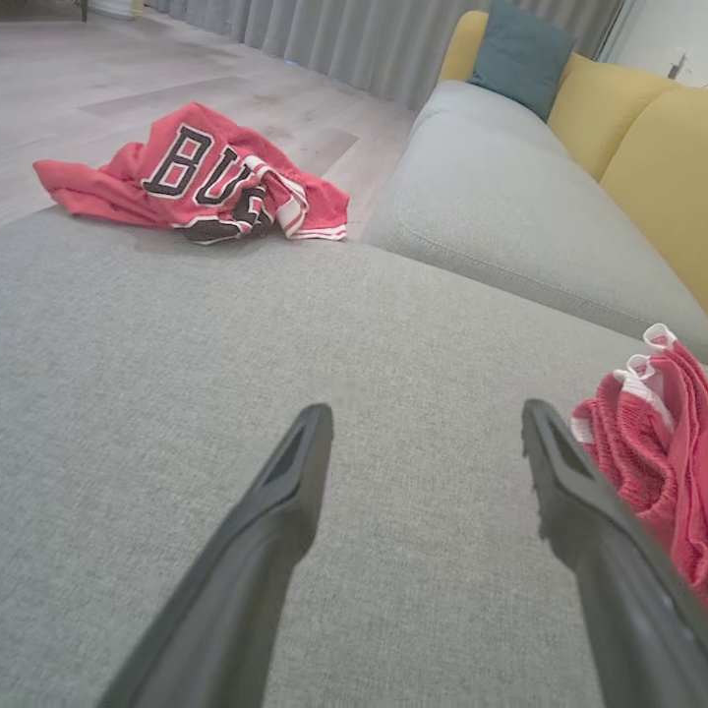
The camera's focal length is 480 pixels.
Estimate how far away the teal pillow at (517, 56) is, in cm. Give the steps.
Real size ~ 42.6 cm
Opposite edges: (483, 39), (558, 77)
Size in the image = sqrt((558 - 483)**2 + (77 - 39)**2) = 84 px
Distance = focal length * real size / size in the image = 480 * 42.6 / 84 = 243.4 cm
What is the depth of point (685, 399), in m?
0.24
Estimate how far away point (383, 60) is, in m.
3.24
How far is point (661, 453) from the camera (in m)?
0.24
